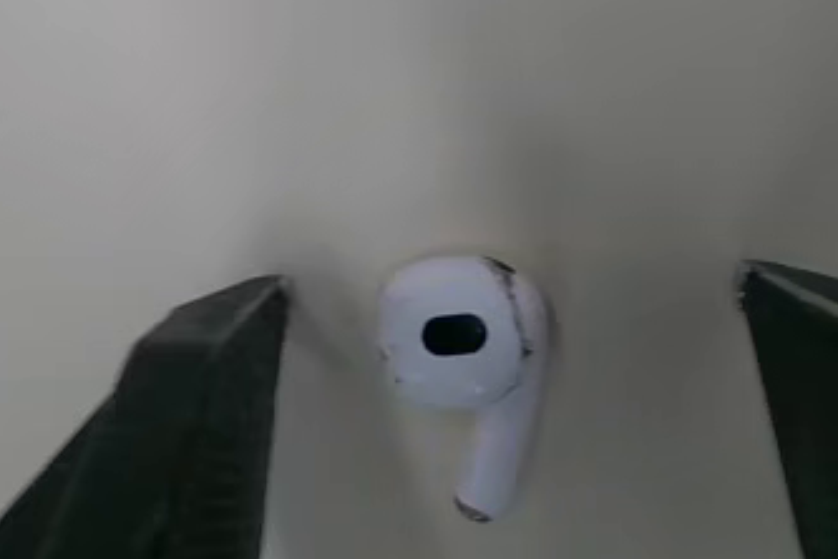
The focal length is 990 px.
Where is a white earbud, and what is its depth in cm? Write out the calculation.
Location: (466, 326)
Endpoints: (396, 389), (542, 389)
Size in the image = 542 - 396 = 146 px
Actual size ~ 1.5 cm
Distance from the camera = focal length * actual size / size in the image = 990 * 1.5 / 146 = 10.2 cm
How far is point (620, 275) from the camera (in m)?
0.100
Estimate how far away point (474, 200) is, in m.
0.098
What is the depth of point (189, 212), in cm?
9.8
